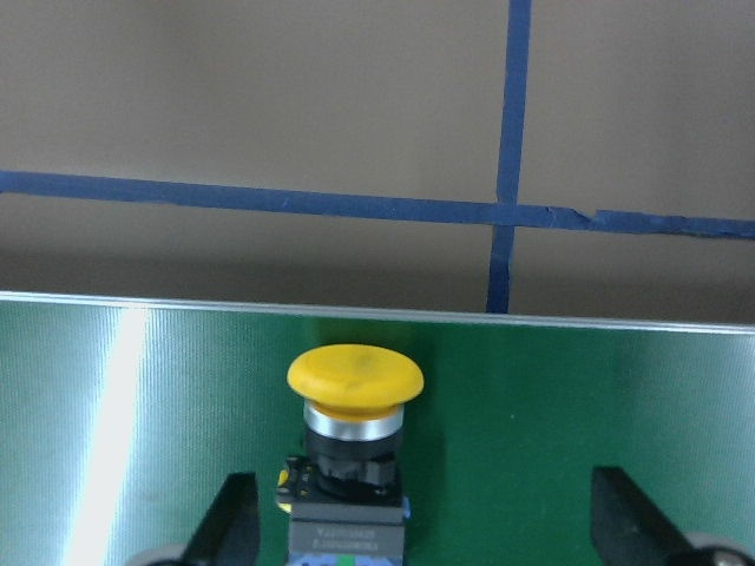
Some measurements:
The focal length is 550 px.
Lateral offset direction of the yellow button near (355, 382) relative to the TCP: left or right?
Left
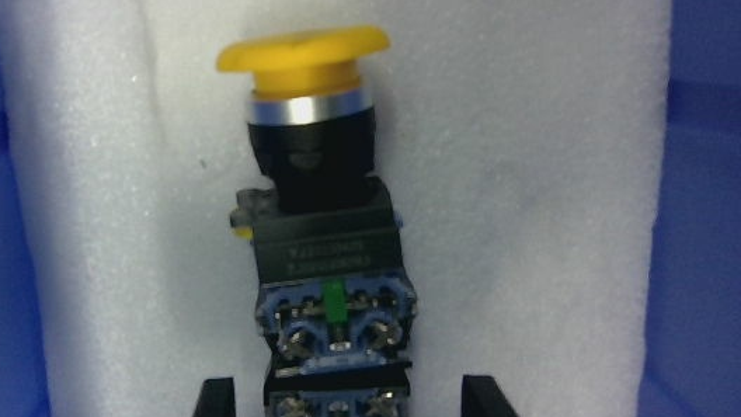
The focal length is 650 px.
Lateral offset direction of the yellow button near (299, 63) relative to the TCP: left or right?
Left
